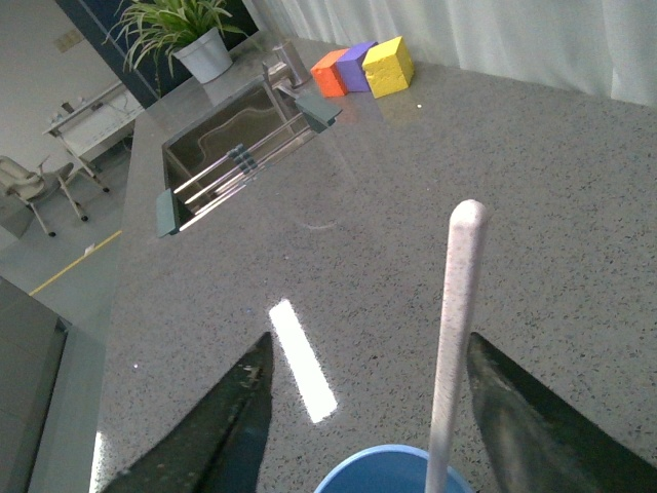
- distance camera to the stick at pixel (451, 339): 9.1 cm
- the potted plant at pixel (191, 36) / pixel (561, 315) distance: 136.9 cm
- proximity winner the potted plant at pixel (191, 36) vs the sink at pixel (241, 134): the sink
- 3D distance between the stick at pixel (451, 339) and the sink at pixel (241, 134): 96.8 cm
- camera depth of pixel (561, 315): 28.4 cm
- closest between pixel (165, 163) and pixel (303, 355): pixel (303, 355)
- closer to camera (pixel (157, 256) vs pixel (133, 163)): pixel (157, 256)
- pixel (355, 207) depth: 49.0 cm
